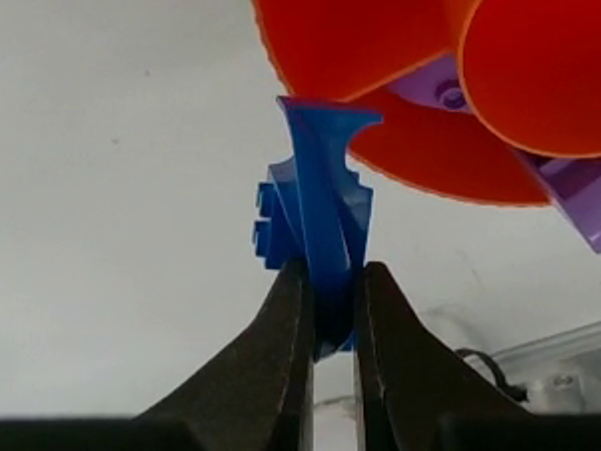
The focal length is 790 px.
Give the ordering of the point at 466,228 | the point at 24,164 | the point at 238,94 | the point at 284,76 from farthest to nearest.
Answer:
the point at 466,228, the point at 24,164, the point at 238,94, the point at 284,76

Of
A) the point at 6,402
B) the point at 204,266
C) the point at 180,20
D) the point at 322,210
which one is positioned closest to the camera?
the point at 322,210

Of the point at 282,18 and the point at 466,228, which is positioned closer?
the point at 282,18

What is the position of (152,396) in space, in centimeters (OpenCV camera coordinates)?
(-1.5, 1.7, 8.3)

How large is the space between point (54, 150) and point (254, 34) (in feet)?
0.36

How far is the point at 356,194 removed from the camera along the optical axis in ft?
0.45

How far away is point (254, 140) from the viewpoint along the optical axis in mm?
336

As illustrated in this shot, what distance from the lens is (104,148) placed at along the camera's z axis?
0.34 m

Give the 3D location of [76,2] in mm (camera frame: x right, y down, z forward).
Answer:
(-82, -82, 287)

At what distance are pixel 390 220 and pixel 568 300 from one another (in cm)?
11.8

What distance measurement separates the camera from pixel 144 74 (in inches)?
12.26

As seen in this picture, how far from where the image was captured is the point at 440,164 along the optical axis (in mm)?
226

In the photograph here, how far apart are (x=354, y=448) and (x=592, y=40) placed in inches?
15.24

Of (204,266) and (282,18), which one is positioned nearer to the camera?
(282,18)

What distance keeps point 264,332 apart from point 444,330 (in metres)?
0.35

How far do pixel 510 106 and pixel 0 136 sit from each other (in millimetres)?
237

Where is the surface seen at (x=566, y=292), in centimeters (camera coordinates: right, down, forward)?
(14.0, 3.5, 41.1)

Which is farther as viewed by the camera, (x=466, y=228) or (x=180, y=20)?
(x=466, y=228)

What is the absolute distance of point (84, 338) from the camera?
0.45m

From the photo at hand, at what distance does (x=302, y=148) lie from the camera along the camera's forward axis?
13.5 centimetres

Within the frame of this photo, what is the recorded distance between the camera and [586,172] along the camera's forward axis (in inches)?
7.19

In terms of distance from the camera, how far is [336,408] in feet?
1.62

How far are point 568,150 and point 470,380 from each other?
0.11 m
